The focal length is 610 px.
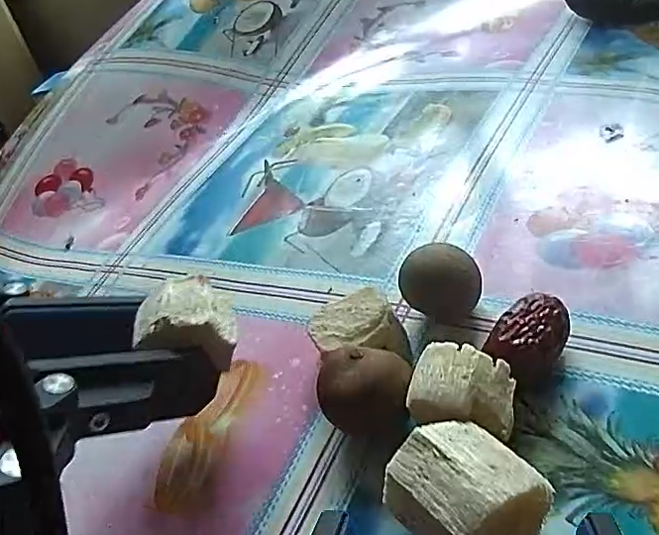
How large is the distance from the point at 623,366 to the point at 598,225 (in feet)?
0.185

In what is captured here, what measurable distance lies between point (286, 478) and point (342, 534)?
54mm

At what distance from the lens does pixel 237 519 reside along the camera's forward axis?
0.501 ft

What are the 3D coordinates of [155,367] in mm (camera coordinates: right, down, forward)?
(-43, 23, 146)

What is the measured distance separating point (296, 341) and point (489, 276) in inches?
2.48

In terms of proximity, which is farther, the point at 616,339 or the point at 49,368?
the point at 616,339

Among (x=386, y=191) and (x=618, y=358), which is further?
(x=386, y=191)

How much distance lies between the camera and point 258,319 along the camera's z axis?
8.13 inches

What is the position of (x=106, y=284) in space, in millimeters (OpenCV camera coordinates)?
(-100, 4, 262)

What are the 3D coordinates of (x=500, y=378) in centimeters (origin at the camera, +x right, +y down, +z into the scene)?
(3.9, 2.6, 13.5)

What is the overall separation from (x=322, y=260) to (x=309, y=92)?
0.477 ft

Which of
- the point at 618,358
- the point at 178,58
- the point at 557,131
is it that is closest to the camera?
the point at 618,358

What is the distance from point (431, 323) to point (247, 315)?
2.64 inches

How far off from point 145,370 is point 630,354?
4.90 inches

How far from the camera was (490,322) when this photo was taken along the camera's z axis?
6.71 inches

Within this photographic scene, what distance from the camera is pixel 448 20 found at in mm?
345

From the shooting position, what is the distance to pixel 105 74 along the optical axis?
38.3 centimetres

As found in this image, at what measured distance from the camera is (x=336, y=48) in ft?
1.158

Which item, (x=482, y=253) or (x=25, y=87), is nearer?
(x=482, y=253)

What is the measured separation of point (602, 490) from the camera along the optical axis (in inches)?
4.85

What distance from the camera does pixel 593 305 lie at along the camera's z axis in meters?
0.162

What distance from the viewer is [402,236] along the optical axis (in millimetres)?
210

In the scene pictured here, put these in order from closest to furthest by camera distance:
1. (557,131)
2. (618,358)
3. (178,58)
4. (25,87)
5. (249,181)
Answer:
(618,358) → (557,131) → (249,181) → (178,58) → (25,87)
